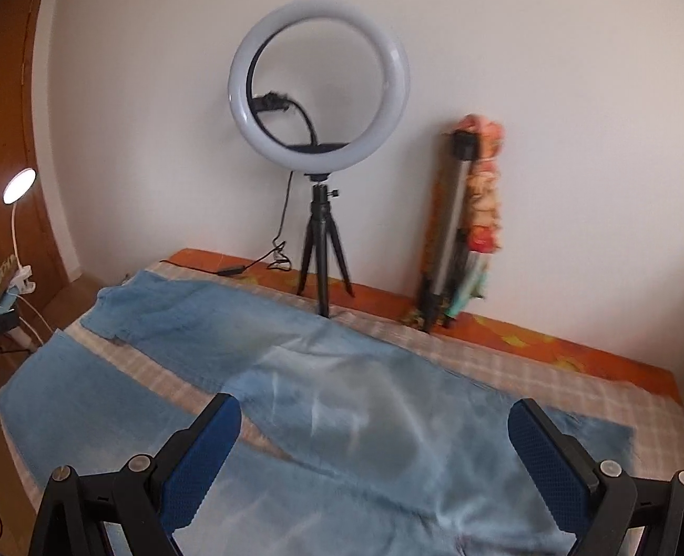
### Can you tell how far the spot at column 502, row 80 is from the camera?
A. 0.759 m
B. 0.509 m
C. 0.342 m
C. 0.342 m

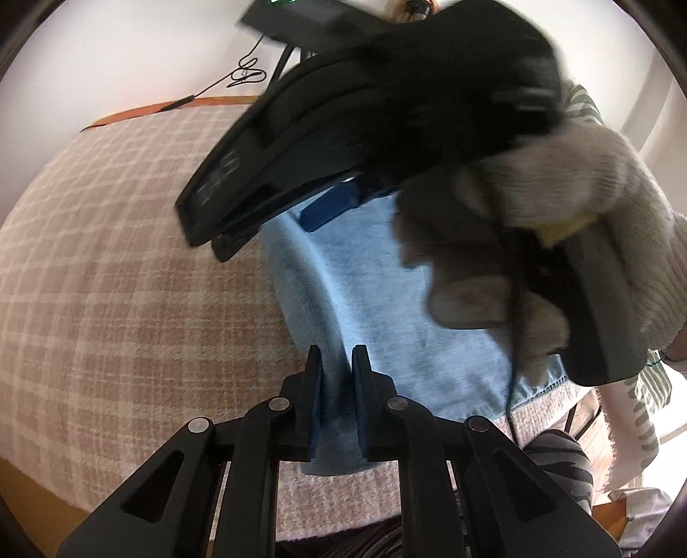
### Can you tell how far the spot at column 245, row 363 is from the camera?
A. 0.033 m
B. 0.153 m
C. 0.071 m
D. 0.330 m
B. 0.153 m

